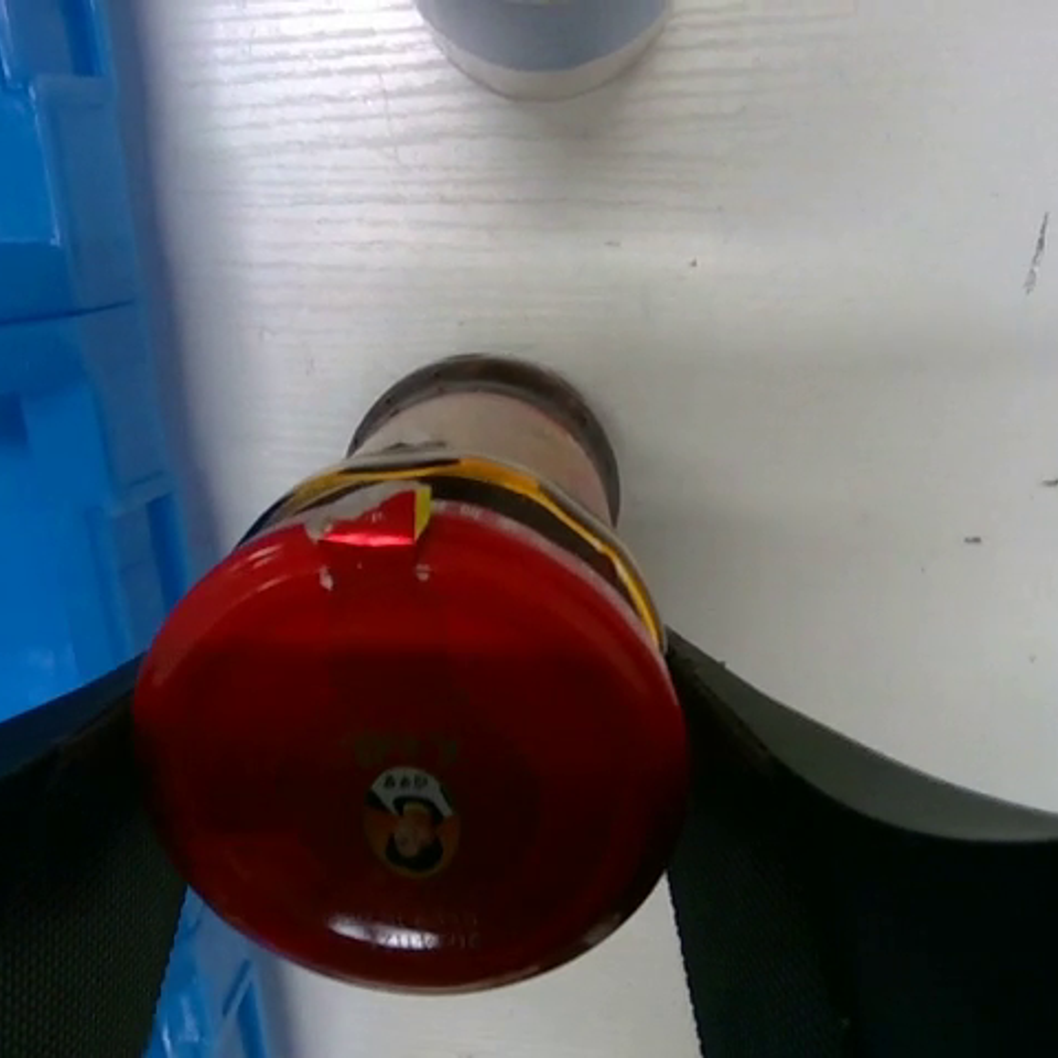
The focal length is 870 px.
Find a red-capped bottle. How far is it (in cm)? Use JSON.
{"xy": [413, 728], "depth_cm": 9.5}
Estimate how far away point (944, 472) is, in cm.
21.4
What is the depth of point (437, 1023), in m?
0.294
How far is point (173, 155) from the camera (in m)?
0.206
